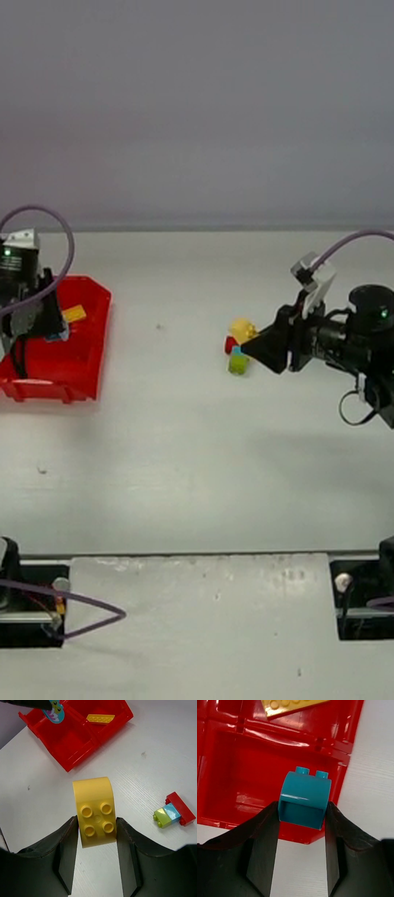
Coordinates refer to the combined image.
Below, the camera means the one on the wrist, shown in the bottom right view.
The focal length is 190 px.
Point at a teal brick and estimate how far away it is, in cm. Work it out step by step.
Position in the image: (305, 793)
Opposite edges: (298, 824), (309, 774)
Apparent span = sqrt((309 - 298)^2 + (824 - 774)^2) = 51 px
Real span: about 3.8 cm
Depth = focal length * real span / apparent span = 190 * 3.8 / 51 = 14.2 cm
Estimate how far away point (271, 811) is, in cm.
11.8
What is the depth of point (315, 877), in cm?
32.5
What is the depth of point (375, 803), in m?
0.315
